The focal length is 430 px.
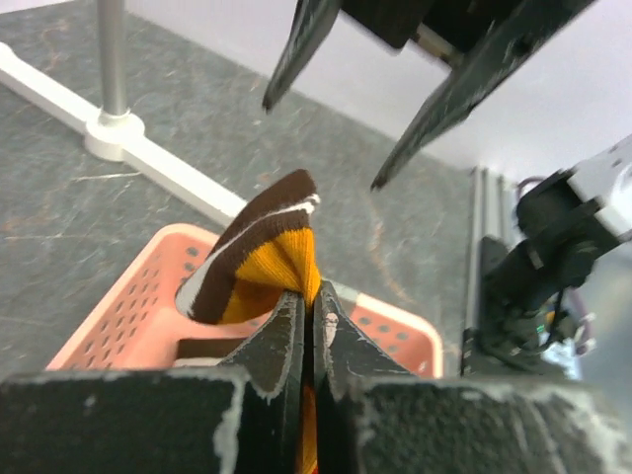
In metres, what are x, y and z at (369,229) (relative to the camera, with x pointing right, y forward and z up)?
(0.064, 0.508, 0.009)

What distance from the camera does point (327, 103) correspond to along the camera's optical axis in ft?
2.426

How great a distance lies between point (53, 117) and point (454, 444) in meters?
0.544

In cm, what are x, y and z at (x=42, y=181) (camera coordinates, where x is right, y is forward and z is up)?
(-25.4, 39.5, 5.2)

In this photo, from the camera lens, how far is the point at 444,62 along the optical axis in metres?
0.227

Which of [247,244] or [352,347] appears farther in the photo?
[247,244]

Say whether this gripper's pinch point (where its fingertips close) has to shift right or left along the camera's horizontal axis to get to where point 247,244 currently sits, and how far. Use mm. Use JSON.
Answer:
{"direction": "left", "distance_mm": 20}

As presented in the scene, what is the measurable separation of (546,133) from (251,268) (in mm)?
685

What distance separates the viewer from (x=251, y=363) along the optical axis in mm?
80

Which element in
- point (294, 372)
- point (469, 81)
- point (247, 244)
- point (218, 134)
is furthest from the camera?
point (218, 134)

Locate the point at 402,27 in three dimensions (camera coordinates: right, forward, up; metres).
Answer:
(0.044, 0.218, 0.108)

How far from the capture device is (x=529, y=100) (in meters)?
0.650

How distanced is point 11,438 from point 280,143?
0.567 metres

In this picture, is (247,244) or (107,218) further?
(107,218)

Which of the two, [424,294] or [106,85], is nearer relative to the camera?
[106,85]

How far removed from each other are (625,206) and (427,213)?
0.787 feet

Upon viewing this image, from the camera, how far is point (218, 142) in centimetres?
53.3

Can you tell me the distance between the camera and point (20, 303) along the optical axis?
0.307 meters

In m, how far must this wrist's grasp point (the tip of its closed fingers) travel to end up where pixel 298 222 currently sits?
0.032

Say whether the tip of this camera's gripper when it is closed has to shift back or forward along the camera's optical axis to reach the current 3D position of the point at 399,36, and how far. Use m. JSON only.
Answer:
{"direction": "forward", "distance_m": 0.074}

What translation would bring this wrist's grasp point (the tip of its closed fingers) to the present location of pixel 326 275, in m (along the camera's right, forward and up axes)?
(0.012, 0.283, -0.019)

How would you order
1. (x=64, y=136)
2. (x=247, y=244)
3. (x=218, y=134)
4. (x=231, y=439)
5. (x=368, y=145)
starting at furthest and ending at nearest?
(x=368, y=145) > (x=218, y=134) > (x=64, y=136) > (x=247, y=244) > (x=231, y=439)

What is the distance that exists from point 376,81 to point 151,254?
1.760 feet

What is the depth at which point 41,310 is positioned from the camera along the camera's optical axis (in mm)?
309

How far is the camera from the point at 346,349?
87 mm

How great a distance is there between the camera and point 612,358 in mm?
483

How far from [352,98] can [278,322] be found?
66.9 centimetres
